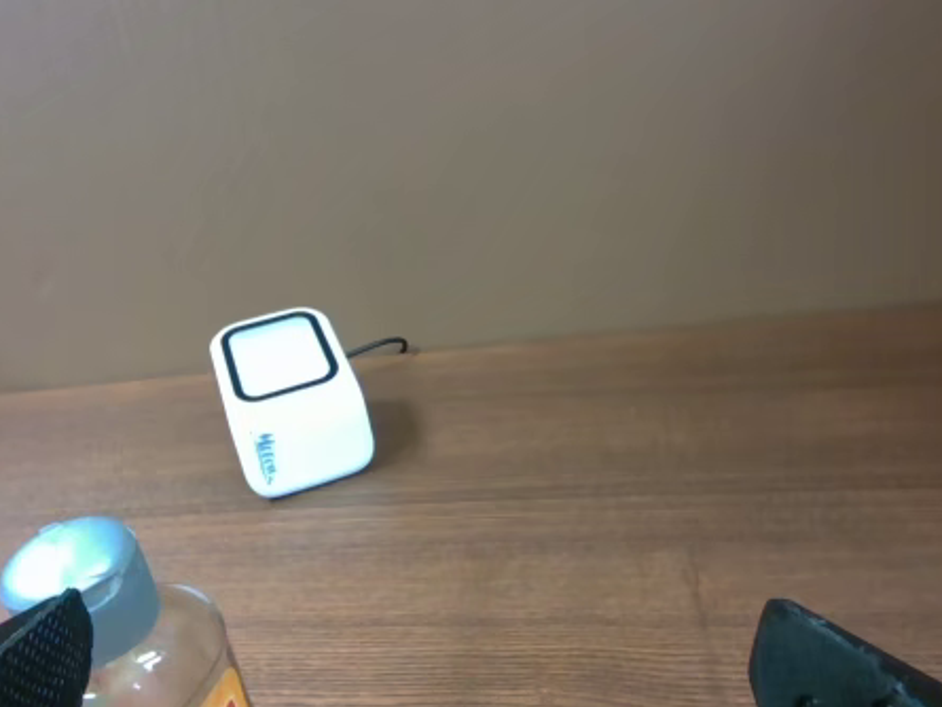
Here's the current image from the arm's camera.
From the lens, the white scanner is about 45.2 centimetres away.
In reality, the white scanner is 8.8 centimetres wide.
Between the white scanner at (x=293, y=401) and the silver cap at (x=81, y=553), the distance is 29.3 centimetres.
